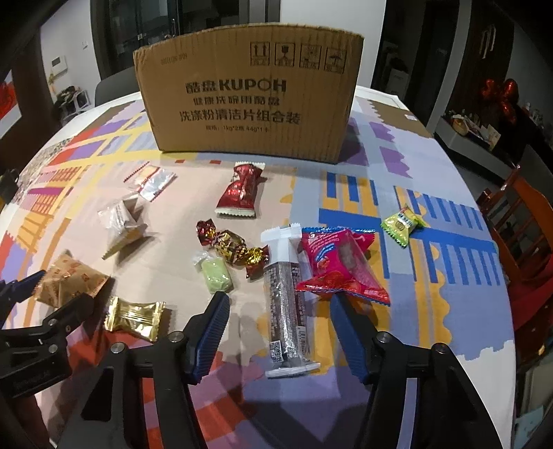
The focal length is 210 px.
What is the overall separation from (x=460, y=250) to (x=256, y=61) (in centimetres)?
27.1

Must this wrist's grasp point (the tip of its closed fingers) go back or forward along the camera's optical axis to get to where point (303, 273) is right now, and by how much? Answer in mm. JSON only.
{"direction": "forward", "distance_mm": 24}

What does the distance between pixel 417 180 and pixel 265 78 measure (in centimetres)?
21.3

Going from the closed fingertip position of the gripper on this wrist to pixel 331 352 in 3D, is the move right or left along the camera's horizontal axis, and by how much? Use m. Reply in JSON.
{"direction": "right", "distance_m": 0.033}

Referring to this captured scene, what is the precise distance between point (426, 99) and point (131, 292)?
3.14m

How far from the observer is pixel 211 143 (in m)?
0.22

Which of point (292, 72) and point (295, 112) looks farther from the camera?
point (295, 112)

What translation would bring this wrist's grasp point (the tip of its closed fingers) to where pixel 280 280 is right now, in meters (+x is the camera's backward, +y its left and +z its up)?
(-0.003, 0.000, 0.010)

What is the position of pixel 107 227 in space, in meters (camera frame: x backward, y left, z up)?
(-0.140, 0.149, 0.009)

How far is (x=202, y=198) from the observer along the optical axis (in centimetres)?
19.3

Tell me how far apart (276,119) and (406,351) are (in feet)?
0.68

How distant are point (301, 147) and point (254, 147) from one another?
0.169 ft

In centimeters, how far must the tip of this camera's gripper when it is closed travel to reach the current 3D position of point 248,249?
4.4

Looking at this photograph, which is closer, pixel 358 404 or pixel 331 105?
pixel 358 404

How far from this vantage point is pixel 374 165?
9.19 inches

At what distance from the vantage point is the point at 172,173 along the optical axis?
0.21m

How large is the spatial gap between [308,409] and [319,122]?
233mm

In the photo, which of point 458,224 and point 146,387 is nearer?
point 146,387

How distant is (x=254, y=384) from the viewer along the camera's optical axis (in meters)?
0.11

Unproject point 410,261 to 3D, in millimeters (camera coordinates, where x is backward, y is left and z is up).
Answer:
(-159, -113, -20)

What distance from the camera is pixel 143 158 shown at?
9.41 inches

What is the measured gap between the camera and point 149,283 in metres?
0.14

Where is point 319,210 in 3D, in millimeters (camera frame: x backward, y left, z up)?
(-187, -36, 24)

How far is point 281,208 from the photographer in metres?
0.19

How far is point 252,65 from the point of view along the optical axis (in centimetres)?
13.9

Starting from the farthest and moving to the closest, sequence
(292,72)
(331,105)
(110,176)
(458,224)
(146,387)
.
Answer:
(110,176), (458,224), (331,105), (292,72), (146,387)

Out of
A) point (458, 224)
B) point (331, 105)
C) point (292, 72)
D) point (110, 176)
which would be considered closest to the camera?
point (292, 72)
